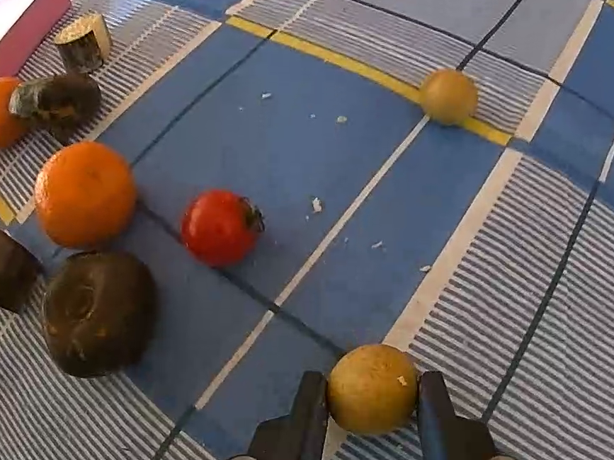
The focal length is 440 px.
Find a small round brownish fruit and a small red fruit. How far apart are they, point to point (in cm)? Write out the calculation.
Small round brownish fruit: at (370, 394), depth ≈ 11.0 cm
Small red fruit: at (221, 228), depth ≈ 13.4 cm
Gap across the image ≈ 6.6 cm
Depth gap = 13.4 - 11.0 = 2.4 cm
Distance = √(gap across the image² + depth gap²) = √(6.6² + 2.4²) = 7.0 cm
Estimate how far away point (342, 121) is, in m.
0.17
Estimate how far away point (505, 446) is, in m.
0.12
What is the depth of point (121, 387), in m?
0.13
